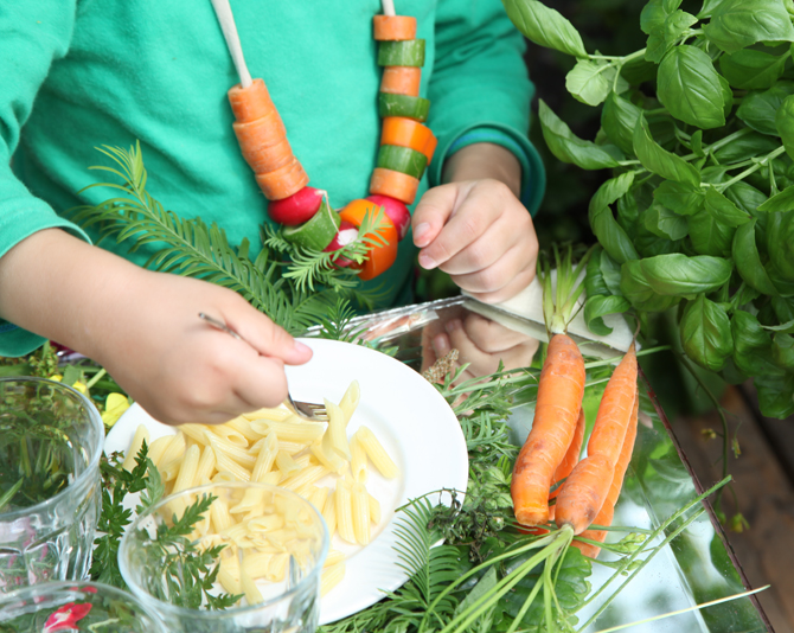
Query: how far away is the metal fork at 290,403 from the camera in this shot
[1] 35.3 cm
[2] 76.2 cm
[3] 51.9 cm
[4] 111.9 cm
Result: [3]
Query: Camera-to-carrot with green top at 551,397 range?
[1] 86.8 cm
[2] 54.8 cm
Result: [2]
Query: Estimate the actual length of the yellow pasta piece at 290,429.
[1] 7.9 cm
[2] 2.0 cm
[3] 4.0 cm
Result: [3]
